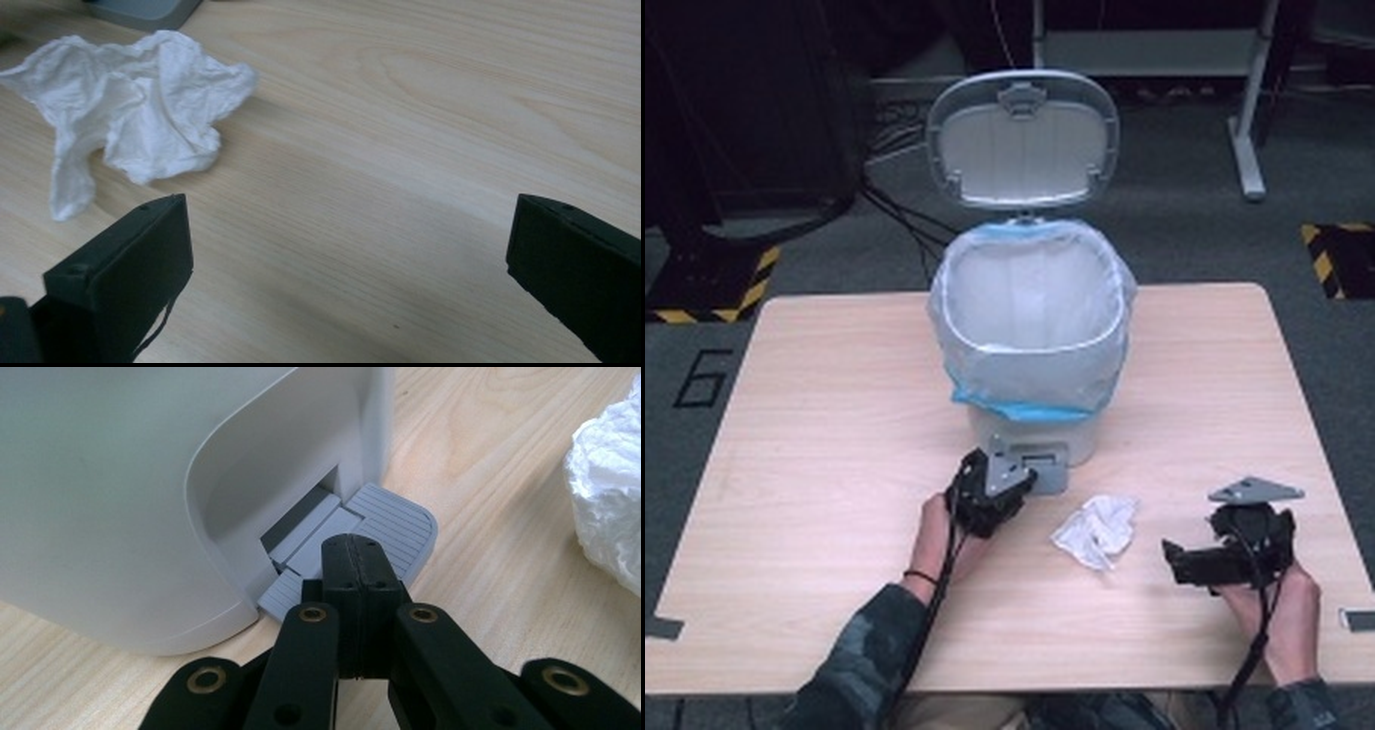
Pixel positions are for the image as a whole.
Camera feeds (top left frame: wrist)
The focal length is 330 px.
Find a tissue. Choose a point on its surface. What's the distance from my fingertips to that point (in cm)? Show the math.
Where the fingertips would meet: pixel (346, 200), depth ≈ 11.2 cm
Tissue: pixel (136, 114), depth ≈ 14.0 cm
Ahead = object depth - fingertip depth = 14.0 - 11.2 = 2.8 cm
Right of the fingertips ≈ -8.7 cm
Down from the fingertips ≈ -3.5 cm
Total distance = sqrt(ahead^2 + right^2 + down^2) = sqrt(2.8^2 + (-8.7)^2 + (-3.5)^2) = 9.8 cm
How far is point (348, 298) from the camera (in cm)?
12.3
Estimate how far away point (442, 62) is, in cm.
17.2
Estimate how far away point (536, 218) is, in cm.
7.6
